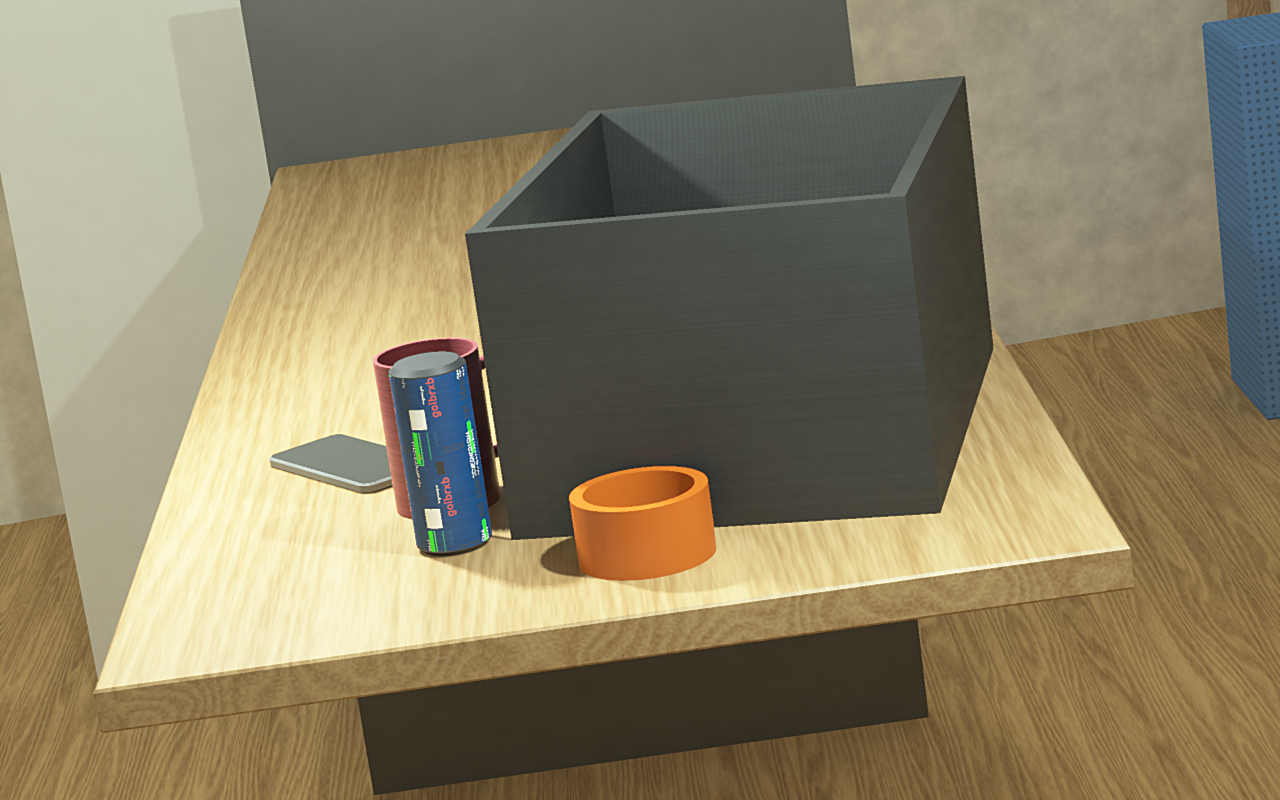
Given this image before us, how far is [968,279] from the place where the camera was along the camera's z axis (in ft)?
7.697

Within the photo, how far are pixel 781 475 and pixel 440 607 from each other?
25.1cm

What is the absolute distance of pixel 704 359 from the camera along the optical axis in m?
2.102

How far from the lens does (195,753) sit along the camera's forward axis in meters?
4.041

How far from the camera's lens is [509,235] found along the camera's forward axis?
2.103 meters

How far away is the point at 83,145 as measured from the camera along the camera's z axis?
13.151 feet

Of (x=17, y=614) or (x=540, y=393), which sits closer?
(x=540, y=393)

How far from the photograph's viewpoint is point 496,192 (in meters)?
3.315

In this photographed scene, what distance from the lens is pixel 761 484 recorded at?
83.49 inches

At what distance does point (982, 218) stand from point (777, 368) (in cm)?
328.2

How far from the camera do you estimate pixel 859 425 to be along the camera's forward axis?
209.5cm

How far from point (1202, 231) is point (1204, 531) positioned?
1.176 meters

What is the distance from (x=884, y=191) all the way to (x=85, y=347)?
1.877 meters

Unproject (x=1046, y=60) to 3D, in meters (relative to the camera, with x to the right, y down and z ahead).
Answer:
(0.687, -0.574, 5.277)

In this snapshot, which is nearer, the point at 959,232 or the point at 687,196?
the point at 959,232

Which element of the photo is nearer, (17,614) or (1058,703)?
(1058,703)

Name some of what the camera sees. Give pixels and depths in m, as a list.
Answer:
- phone [339,463]: 2.379 m

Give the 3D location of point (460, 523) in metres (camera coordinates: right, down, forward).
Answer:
(-0.123, 0.085, 2.144)
